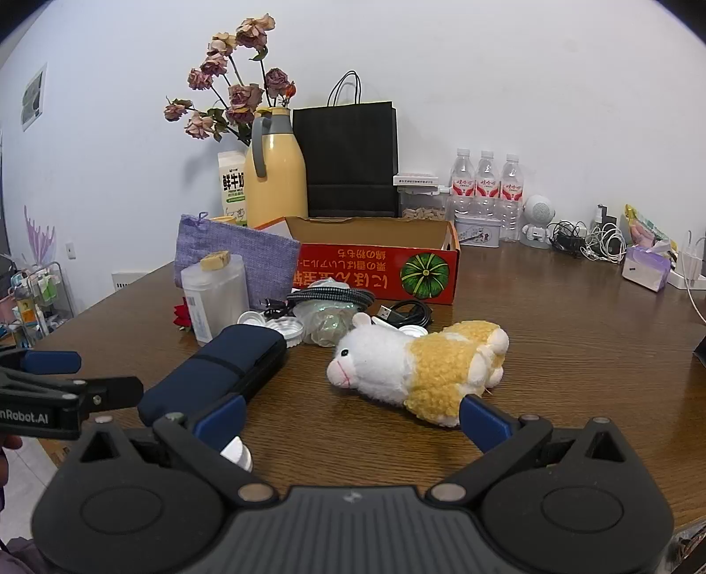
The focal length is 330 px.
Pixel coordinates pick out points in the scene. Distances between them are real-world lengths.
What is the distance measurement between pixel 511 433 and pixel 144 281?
64.6 cm

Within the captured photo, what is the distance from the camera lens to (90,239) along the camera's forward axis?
3.753ft

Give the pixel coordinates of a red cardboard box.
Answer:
(375,270)

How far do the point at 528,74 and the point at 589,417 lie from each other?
0.840 m

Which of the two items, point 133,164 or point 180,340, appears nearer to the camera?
point 180,340

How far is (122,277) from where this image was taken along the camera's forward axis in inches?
45.94

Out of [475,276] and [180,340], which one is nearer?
[180,340]

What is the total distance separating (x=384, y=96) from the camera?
0.702 metres

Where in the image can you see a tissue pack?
(644, 265)

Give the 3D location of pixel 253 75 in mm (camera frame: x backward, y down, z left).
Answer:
(-732, -710, 292)

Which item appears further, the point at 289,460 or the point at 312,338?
the point at 312,338

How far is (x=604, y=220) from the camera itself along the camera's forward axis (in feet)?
2.122

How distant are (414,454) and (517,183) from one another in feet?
2.407

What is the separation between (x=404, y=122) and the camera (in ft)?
2.381

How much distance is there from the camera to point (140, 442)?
0.072 m

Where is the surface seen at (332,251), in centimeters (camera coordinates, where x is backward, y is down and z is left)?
(-39.8, -8.2, 2.6)

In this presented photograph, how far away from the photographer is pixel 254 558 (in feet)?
0.123

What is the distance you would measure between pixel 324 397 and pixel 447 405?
0.099 meters

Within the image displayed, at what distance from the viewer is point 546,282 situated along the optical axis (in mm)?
482
